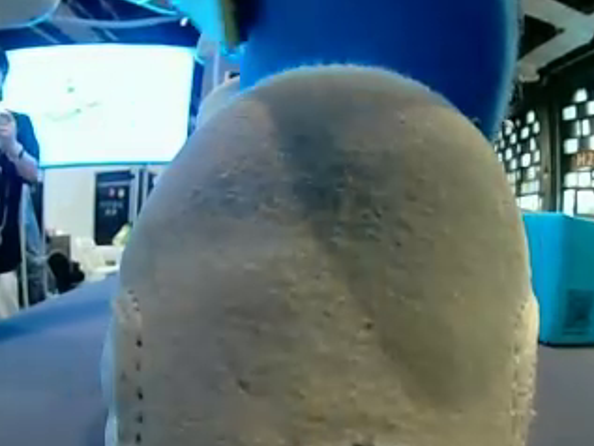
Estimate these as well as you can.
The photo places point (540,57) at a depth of 5.13 m.
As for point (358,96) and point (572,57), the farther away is point (572,57).
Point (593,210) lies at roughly 4.86 m from the camera.
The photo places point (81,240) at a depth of 3.98 m.
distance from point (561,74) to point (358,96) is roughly 7.53 m
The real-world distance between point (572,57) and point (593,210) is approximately 2.57 m.
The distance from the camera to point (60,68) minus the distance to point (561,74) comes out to -3.74 m.
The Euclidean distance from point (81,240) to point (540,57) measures 6.98 m.
